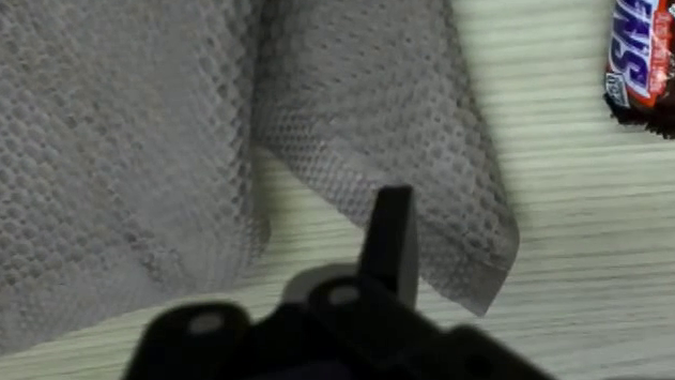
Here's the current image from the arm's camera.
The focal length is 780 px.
distance from camera to the crumpled grey-brown cloth @ (108,47)? In centimeters, please. Return JSON.
Answer: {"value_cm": 26.2}
What's the z-distance of pixel (555,198) from the camera? In centimeters, please. Return JSON.
Answer: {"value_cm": 25.2}
How far is pixel (42,110) from where the picture was taken? In centimeters, please. Return JSON.
Answer: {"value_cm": 28.1}
